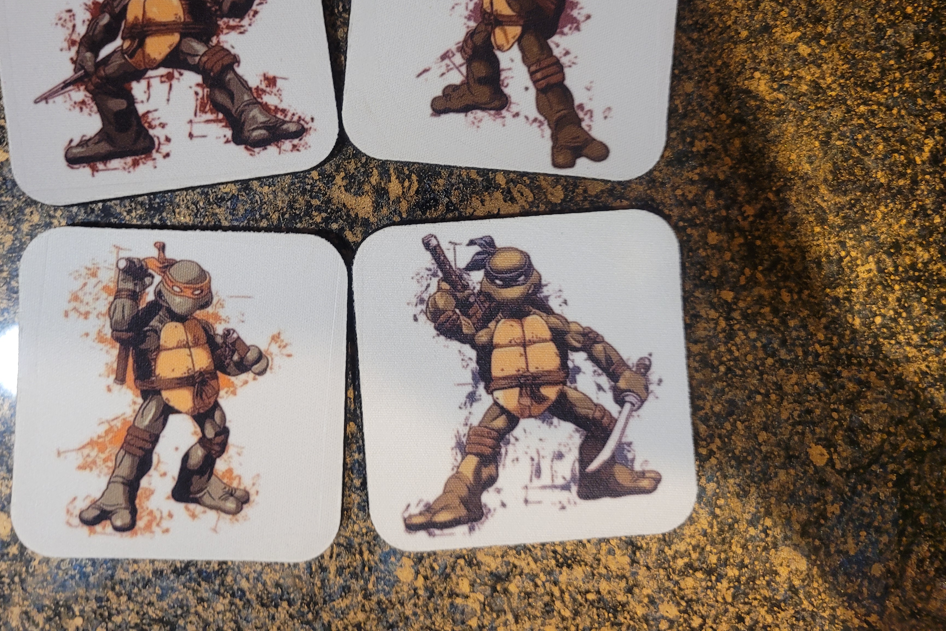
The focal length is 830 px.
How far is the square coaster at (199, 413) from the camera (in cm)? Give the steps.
Edge pixels: (16, 392), (344, 392)
True size ≈ 9.9 cm
Size in the image = 344 - 16 = 328 px
Depth = focal length * true size / size in the image = 830 * 9.9 / 328 = 25.1 cm
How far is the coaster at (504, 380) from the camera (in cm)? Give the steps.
Edge pixels: (360, 382), (688, 382)
True size ≈ 10.0 cm
Size in the image = 688 - 360 = 328 px
Depth = focal length * true size / size in the image = 830 * 10.0 / 328 = 25.3 cm
